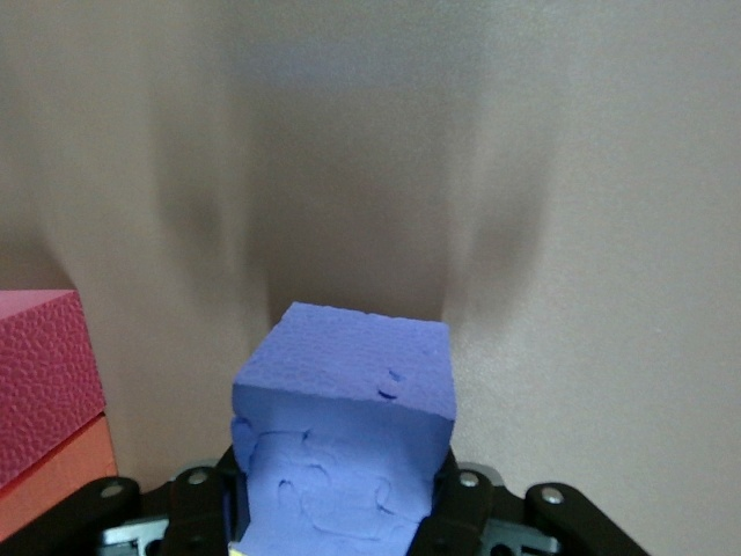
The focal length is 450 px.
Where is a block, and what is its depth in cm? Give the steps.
Position in the image: (343, 399)
Edges: (233, 429), (452, 429)
Apparent size = 452 - 233 = 219 px
Actual size ~ 5.8 cm
Distance from the camera = focal length * actual size / apparent size = 450 * 5.8 / 219 = 11.9 cm
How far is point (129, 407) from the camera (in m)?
0.208
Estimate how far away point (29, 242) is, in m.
0.190
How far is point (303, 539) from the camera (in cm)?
12.7
